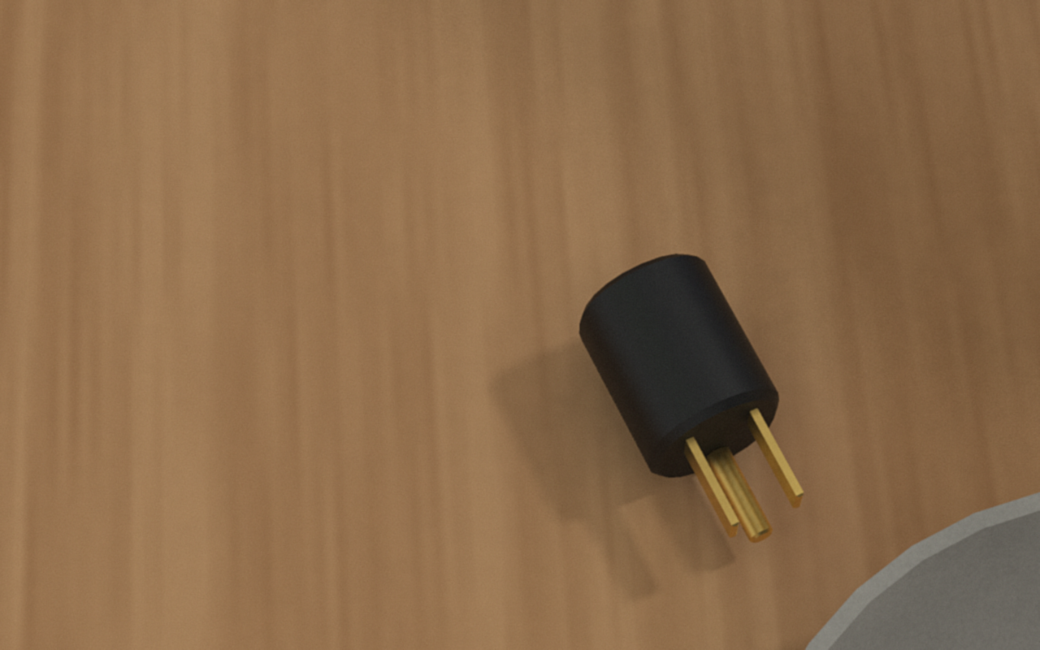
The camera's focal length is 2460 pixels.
(1) Between the plug seen at (x=687, y=383) and the spot at (x=270, y=291), what's the distance (millimetres)?
Solution: roughly 89 millimetres
(2) Find out if the plug seen at (x=687, y=383) is farther than 640 millimetres from the camera
Solution: nope
(3) Find the depth of the spot at (x=740, y=369). Give it in millimetres.
Solution: roughly 436 millimetres
